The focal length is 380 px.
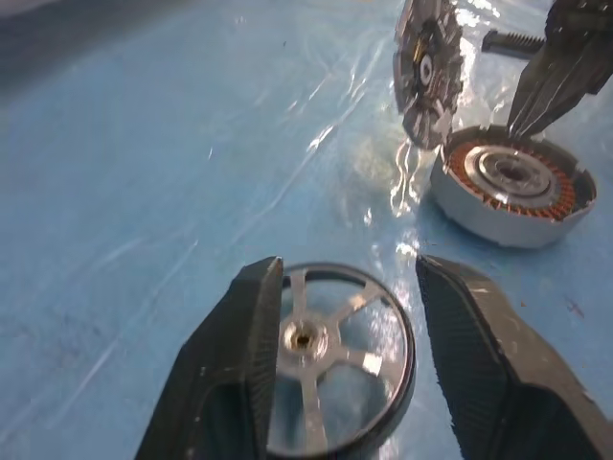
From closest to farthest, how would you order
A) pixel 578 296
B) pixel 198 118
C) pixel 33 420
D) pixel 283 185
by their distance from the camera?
pixel 33 420, pixel 578 296, pixel 283 185, pixel 198 118

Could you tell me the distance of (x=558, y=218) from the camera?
0.201m

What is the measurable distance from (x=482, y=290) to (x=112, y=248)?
226 mm

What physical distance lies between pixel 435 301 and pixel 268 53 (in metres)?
0.410

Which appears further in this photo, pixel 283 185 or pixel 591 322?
pixel 283 185

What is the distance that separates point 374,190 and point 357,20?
0.346m

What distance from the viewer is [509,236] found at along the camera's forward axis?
21.1cm

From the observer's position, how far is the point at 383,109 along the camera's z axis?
338 millimetres

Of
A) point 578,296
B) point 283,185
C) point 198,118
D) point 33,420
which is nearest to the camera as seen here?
point 33,420

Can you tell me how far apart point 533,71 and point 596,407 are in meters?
0.194

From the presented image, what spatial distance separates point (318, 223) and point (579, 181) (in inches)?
6.20

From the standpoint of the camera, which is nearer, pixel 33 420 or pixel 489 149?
pixel 33 420

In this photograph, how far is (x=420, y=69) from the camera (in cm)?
20.2

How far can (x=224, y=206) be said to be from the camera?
258mm

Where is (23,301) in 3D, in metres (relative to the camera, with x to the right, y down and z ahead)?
(-0.164, 0.038, 0.210)

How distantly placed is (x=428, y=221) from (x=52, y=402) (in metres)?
0.230

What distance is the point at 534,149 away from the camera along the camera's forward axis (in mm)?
238

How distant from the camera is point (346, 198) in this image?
0.260 m

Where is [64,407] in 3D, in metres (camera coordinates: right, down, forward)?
(-0.114, 0.081, 0.171)

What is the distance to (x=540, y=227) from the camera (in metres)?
0.203

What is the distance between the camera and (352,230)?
240 millimetres

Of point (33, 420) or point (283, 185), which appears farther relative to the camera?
point (283, 185)

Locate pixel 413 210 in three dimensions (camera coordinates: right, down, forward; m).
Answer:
(0.070, -0.016, 0.252)
